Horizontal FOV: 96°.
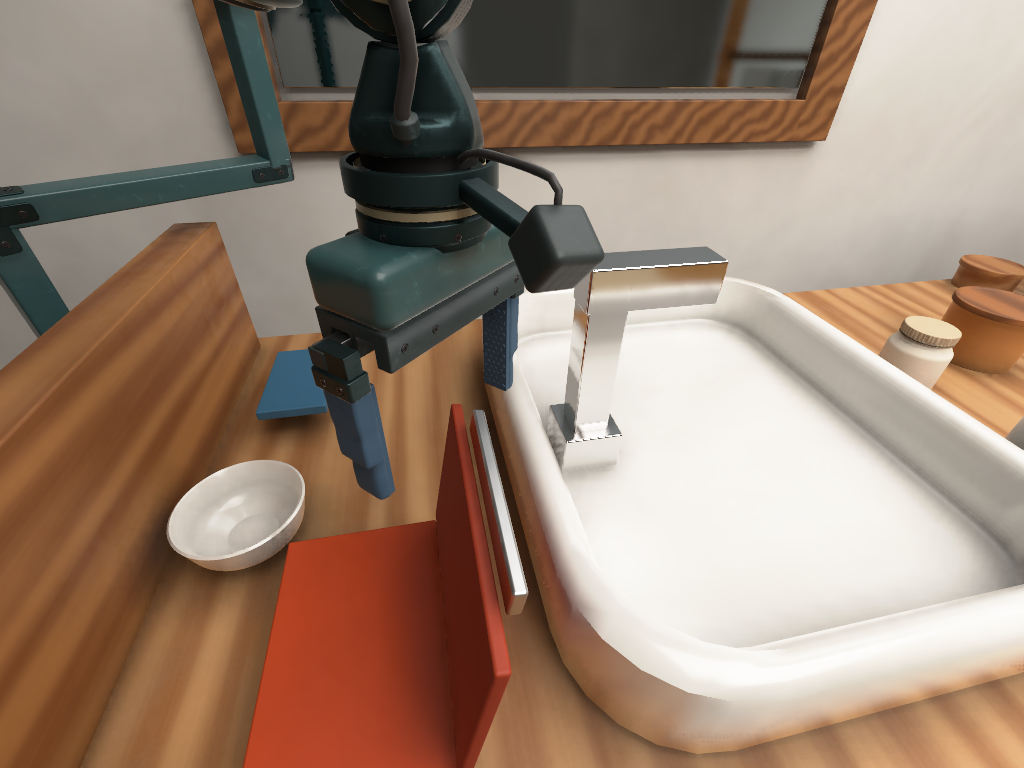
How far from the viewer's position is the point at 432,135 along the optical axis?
0.177 metres

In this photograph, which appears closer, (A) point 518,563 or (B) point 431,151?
(B) point 431,151

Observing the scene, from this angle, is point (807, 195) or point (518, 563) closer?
point (518, 563)

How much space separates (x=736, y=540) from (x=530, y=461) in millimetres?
199

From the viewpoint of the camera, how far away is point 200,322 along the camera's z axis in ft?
1.724

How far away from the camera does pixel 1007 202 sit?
1.301 meters

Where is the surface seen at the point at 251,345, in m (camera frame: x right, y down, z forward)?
(-0.377, -0.056, 0.670)

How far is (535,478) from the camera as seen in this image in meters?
0.379

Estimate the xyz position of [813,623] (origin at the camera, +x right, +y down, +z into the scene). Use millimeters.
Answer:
(230, 183, 354)

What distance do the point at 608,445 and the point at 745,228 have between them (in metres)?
0.986

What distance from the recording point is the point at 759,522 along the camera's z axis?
428mm

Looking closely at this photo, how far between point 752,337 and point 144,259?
0.781m

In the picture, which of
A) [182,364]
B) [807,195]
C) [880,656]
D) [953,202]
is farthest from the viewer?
[953,202]

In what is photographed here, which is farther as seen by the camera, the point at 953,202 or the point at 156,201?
the point at 953,202

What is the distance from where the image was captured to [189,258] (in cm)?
51.6

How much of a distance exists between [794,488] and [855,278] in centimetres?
121.6

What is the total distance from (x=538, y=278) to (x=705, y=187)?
111.8cm

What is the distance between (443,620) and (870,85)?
138.1 cm

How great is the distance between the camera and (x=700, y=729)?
0.929 feet

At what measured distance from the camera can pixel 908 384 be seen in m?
0.486

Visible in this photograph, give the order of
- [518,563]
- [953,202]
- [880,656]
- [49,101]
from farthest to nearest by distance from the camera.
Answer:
[953,202]
[49,101]
[880,656]
[518,563]

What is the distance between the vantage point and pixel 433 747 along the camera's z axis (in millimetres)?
271

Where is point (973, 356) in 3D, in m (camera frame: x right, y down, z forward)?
(0.674, -0.040, 0.676)
